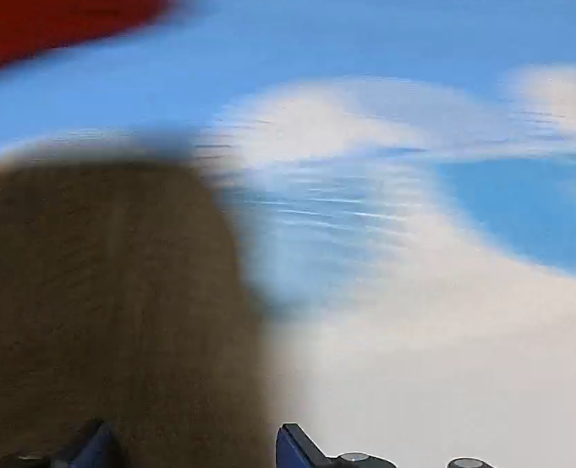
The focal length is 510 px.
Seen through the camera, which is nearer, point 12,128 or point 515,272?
point 515,272

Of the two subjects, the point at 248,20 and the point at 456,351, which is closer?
the point at 456,351

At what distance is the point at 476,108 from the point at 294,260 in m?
0.272

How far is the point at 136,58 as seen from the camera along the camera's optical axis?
648mm

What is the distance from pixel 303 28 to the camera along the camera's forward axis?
2.171 ft

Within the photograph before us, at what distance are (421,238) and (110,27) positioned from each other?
1.932 ft

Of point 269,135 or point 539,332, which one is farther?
point 269,135

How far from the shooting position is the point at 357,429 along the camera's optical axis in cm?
25.2

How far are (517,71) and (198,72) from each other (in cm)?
37.4

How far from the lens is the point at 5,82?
677 millimetres

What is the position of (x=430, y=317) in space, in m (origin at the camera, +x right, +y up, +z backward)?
(0.088, -0.048, -0.305)

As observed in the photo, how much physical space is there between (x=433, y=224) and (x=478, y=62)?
305 millimetres

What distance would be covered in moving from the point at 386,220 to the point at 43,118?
0.420 m

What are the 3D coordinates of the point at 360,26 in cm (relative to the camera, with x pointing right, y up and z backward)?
(10.5, 27.9, -65.5)

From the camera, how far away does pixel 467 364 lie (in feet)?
0.912

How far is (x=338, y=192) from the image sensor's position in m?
0.397

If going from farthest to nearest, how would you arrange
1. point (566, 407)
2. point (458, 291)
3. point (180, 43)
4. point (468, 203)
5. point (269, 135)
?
point (180, 43)
point (269, 135)
point (468, 203)
point (458, 291)
point (566, 407)

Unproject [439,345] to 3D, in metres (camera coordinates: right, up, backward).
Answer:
(0.090, -0.062, -0.289)

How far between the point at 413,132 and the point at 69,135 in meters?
0.350

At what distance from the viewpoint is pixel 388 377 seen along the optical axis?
10.82 inches

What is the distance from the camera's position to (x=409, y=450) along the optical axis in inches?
9.51

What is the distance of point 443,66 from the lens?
0.555 meters

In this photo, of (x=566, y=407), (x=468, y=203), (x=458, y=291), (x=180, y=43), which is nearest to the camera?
(x=566, y=407)
